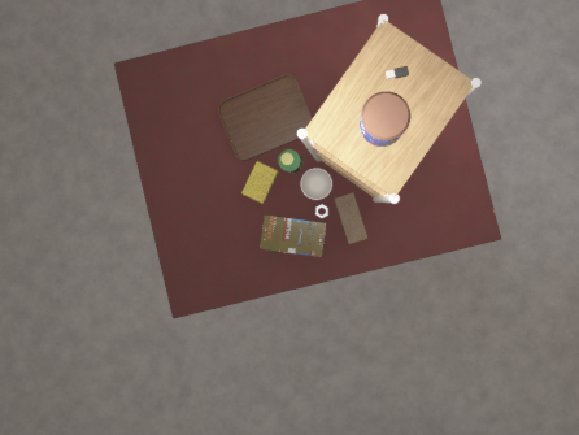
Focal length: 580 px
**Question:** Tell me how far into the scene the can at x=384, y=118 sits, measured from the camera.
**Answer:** ~0.84 m

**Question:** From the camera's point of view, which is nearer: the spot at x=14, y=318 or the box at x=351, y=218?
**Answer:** the box at x=351, y=218

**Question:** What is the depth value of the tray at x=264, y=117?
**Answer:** ~1.56 m

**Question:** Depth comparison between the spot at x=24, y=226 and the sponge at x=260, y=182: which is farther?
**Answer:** the spot at x=24, y=226

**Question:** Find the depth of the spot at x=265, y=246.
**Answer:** ~1.53 m

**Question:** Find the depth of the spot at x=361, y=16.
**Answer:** ~1.52 m

